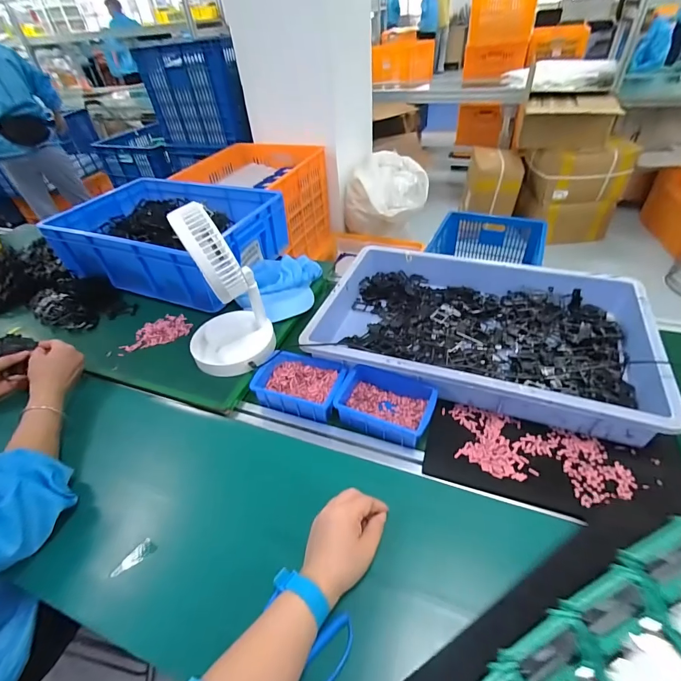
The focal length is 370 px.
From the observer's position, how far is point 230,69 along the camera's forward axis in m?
1.388

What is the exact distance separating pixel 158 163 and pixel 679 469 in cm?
211.4

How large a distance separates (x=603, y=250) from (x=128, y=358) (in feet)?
8.506

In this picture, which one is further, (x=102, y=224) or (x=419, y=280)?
(x=102, y=224)

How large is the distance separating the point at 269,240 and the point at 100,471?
59.6 cm

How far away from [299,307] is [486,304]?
39.0 centimetres

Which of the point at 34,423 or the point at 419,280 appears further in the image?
the point at 419,280

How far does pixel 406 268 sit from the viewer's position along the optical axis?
865 millimetres

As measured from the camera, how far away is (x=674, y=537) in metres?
0.351

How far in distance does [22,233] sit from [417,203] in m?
1.364

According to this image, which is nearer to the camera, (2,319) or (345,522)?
(345,522)

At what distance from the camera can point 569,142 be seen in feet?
6.509

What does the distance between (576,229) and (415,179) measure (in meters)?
1.437

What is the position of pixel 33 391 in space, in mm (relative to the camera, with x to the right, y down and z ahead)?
(-500, 83, 603)

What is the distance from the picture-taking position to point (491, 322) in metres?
0.749

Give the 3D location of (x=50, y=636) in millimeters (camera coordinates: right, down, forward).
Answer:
(-447, 457, 572)

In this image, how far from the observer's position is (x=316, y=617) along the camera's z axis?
0.386 meters

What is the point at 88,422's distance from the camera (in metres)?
0.641

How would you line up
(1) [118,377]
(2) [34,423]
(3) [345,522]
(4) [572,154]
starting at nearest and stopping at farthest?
(3) [345,522] < (2) [34,423] < (1) [118,377] < (4) [572,154]

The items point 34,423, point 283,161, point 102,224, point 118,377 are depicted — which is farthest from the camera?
point 283,161

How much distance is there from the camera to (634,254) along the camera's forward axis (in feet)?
6.990

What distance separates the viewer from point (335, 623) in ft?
1.306

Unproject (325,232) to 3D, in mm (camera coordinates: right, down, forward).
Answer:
(-69, -501, 1718)
